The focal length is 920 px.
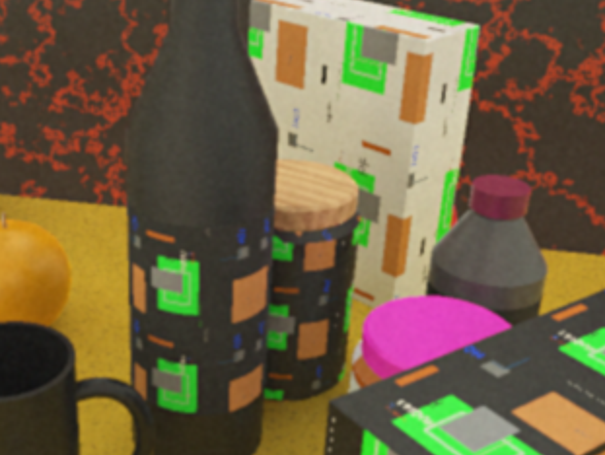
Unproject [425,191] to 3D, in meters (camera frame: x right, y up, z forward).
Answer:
(0.082, 0.024, 0.641)

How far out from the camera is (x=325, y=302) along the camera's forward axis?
21.09 inches

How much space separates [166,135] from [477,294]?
0.639 feet

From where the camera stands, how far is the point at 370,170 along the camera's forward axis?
2.100ft

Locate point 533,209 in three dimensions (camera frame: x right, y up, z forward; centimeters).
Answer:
(24.7, 2.0, 103.0)

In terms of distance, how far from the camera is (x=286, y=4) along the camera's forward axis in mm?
657

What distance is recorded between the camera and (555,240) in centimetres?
104.3

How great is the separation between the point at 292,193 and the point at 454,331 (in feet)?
0.40

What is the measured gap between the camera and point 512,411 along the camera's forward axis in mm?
303

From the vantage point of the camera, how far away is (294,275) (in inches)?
20.49

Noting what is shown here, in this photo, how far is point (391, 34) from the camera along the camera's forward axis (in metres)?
0.60

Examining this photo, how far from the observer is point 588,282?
0.73 m

